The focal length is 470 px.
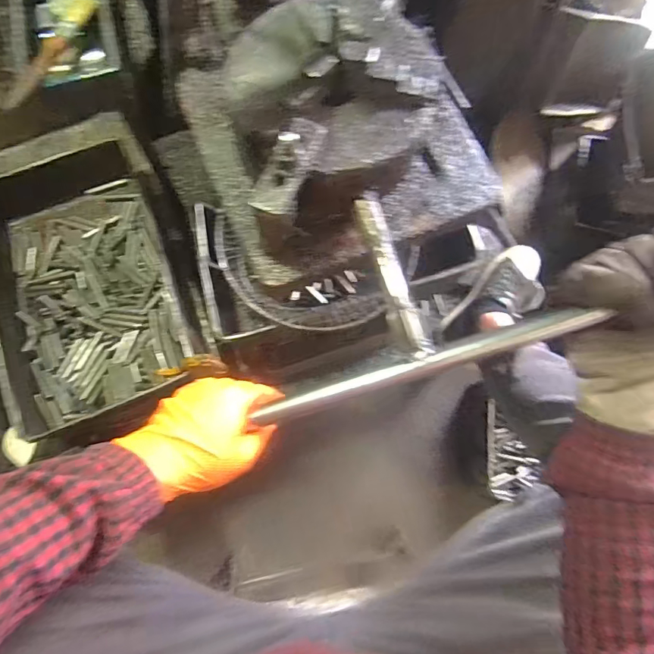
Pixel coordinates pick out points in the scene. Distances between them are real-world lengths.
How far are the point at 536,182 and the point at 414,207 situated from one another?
143.1 centimetres

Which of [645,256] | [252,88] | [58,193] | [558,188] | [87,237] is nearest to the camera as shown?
[645,256]

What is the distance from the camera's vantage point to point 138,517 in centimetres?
34.6

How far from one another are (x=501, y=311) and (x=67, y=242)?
2.673 ft

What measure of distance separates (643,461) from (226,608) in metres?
0.41

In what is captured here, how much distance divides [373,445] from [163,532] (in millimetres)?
659

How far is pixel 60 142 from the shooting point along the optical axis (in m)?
0.88

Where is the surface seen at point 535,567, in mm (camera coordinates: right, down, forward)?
(204, 241, 499)

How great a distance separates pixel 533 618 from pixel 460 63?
145.3 cm

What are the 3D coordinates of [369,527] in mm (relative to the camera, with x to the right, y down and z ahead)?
(94, 495, 1190)

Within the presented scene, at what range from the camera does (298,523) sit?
4.039 ft

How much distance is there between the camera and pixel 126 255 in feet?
2.62

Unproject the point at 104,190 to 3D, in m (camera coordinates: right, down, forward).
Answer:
(-0.440, -0.268, 0.866)

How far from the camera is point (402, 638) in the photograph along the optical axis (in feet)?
1.68

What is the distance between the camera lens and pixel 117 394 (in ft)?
2.39

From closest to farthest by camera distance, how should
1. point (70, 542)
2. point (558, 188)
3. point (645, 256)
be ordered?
point (70, 542)
point (645, 256)
point (558, 188)

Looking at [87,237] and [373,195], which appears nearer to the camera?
[373,195]

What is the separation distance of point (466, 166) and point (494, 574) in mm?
430

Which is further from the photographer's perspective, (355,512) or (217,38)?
(355,512)

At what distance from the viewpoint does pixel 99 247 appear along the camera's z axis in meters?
0.81

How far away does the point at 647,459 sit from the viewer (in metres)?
0.38

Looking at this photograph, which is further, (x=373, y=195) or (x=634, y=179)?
(x=634, y=179)

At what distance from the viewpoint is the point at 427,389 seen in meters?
1.33
